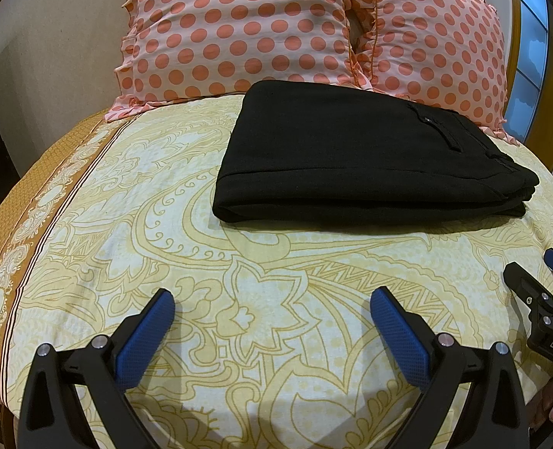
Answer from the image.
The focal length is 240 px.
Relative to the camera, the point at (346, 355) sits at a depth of 10.1 centimeters.
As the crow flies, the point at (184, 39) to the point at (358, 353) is 46.7 centimeters.
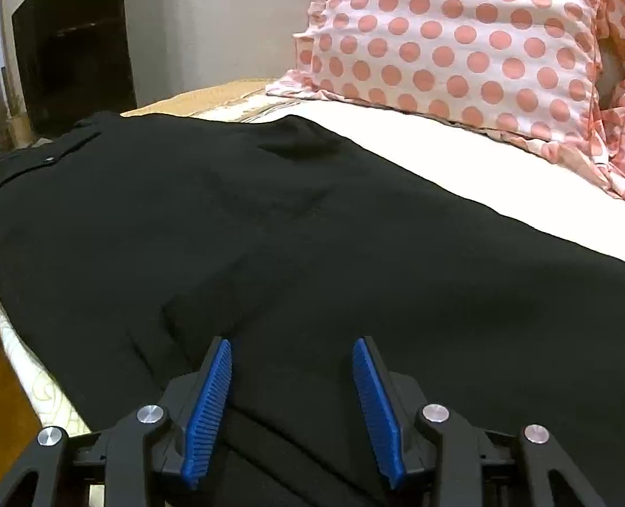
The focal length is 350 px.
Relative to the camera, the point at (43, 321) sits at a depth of 12.5 centimeters.
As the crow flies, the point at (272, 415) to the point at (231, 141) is 22.3 centimeters.
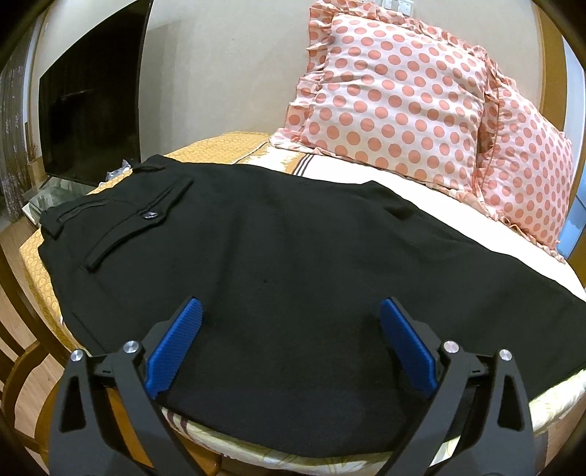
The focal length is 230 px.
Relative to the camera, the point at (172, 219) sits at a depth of 15.9 centimeters.
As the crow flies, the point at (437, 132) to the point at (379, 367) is 48.3 centimeters.
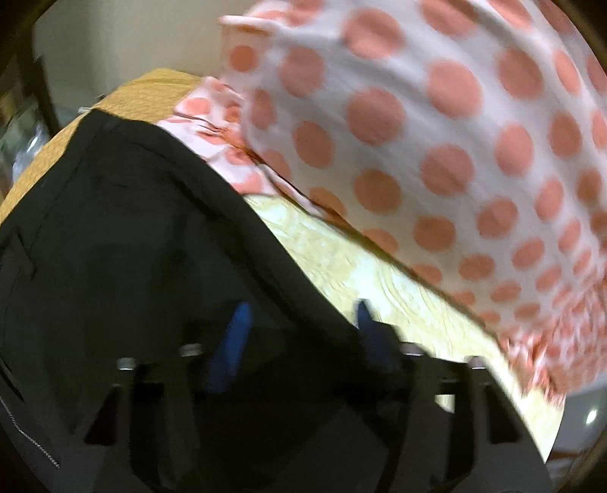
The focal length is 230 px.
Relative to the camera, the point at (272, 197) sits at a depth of 16.5 centimeters.
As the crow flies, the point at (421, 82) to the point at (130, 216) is 17.3 centimeters.
